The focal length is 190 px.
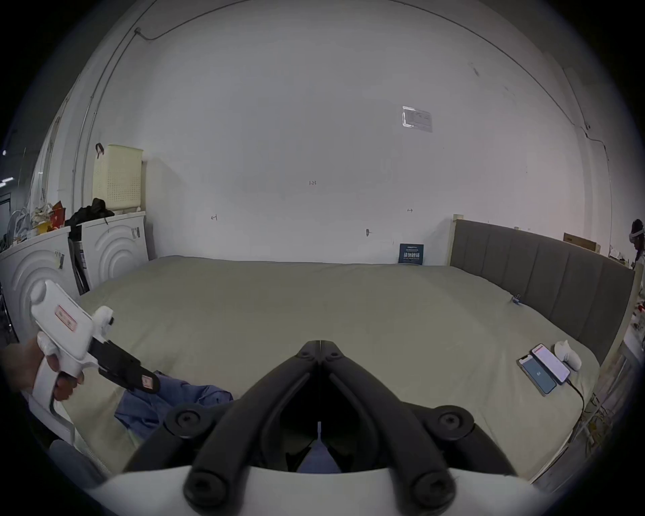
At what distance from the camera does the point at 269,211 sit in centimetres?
108.7

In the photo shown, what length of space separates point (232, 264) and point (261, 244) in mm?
219

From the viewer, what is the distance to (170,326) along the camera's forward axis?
0.41 m

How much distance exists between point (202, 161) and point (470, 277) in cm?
172.0

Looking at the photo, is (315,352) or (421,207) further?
(421,207)

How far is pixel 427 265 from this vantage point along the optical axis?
117.8 centimetres

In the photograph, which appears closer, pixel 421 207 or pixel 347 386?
pixel 347 386

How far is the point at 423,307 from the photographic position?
575 millimetres

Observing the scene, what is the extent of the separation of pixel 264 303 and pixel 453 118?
1.65 m

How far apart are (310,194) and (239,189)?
0.44 metres

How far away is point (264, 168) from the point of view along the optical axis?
102.0cm

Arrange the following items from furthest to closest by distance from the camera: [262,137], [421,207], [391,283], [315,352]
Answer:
[421,207]
[262,137]
[391,283]
[315,352]

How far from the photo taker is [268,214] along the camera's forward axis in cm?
109.0

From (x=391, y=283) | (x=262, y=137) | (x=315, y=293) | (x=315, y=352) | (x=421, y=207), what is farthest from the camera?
(x=421, y=207)

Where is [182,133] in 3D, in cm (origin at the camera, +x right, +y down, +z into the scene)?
(-99.1, -88.6, 92.0)

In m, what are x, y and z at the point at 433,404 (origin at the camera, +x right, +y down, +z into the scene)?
(0.197, 0.260, 0.237)

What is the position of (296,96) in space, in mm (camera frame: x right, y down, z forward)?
(-162, -997, 897)

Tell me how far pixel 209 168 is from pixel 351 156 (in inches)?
35.21

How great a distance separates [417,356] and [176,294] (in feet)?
2.69

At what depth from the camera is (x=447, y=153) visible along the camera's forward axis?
38.93 inches

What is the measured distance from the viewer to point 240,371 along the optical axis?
12.47 inches

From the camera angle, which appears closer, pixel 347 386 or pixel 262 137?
pixel 347 386

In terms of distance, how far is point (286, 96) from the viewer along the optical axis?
89.3 centimetres
